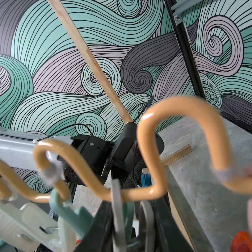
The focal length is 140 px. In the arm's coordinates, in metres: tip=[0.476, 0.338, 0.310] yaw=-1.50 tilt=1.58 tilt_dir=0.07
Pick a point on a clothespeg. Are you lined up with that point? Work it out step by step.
Clothespeg: at (118, 210)
Going straight down, the gripper lands at: (131, 205)
Gap right in the image ≈ 0.004 m
Gap up in the image ≈ -0.017 m
Image right, in the arm's axes = (cos(yaw), sin(yaw)) = (cos(-1.50), sin(-1.50)) = (0.071, -0.997)
Image up, in the arm's axes = (-sin(yaw), cos(yaw)) = (0.997, 0.071)
Move = gap right × image right + gap up × image up = 0.004 × (0.071, -0.997) + (-0.017) × (0.997, 0.071) = (-0.017, -0.005) m
New position = tip + move = (0.476, 0.338) + (-0.017, -0.005) = (0.459, 0.333) m
Distance to move = √((-0.017)² + (-0.005)²) = 0.018 m
Lined up (within 0.02 m)? 0.018 < 0.02, so yes
